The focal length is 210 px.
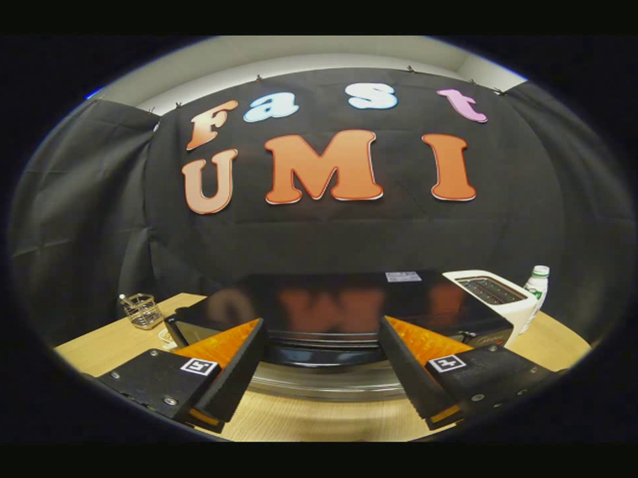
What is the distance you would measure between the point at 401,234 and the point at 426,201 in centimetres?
15.2

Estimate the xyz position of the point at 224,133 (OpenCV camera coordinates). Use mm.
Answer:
(-410, -526, 747)

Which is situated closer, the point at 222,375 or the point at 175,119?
the point at 222,375

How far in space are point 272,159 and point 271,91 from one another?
0.399 meters

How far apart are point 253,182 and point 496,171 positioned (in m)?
0.923

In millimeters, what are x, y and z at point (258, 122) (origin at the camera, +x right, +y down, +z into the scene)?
(-243, -537, 711)

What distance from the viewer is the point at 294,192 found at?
704 millimetres

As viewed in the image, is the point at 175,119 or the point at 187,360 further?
the point at 175,119

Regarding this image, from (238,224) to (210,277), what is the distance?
325 millimetres

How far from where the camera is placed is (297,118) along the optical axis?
2.225ft

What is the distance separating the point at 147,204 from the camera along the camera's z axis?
2.842 ft

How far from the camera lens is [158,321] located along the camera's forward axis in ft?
1.543

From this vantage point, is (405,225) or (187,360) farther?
(405,225)

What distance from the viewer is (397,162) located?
623mm

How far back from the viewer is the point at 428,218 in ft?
2.045

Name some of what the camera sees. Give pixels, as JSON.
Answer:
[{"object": "pale metal band", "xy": [323, 381]}, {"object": "green label", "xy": [535, 289]}]

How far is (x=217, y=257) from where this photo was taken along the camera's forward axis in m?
0.814

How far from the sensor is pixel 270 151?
708mm
